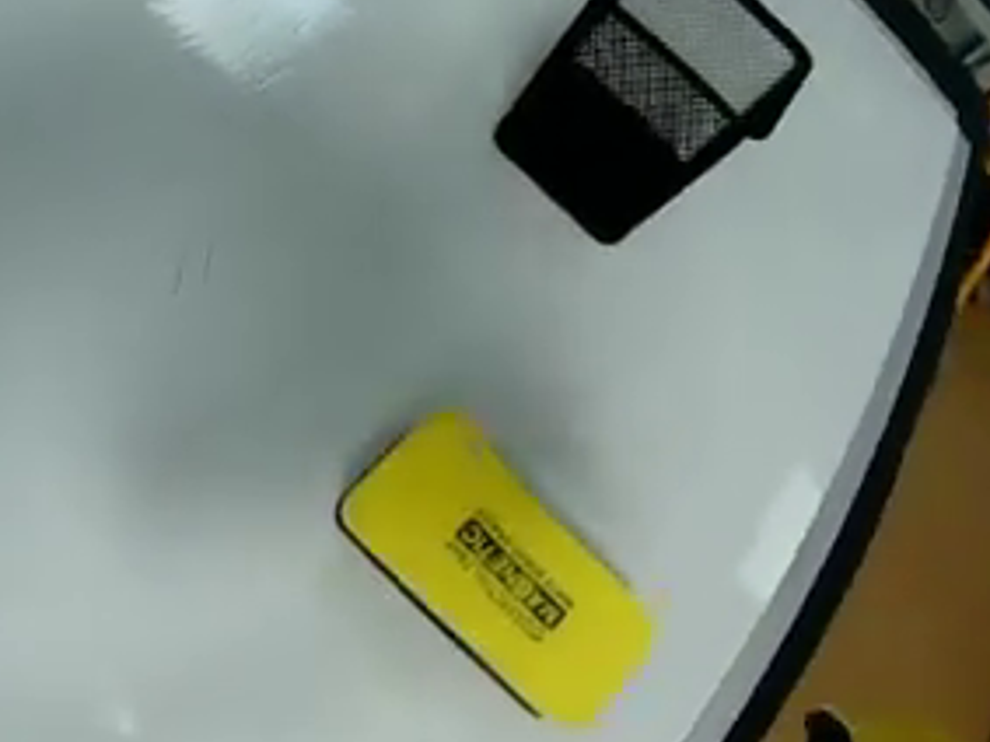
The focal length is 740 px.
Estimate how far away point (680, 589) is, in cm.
26.8
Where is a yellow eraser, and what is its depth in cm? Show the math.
Pixel: (446, 516)
Edge pixels: (447, 628), (556, 519)
Apparent size = sqrt((556 - 447)^2 + (628 - 519)^2) = 154 px
Physical size: about 4.9 cm
Depth = focal length * physical size / apparent size = 740 * 4.9 / 154 = 23.5 cm
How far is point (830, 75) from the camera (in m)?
0.39
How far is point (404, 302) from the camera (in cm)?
26.8
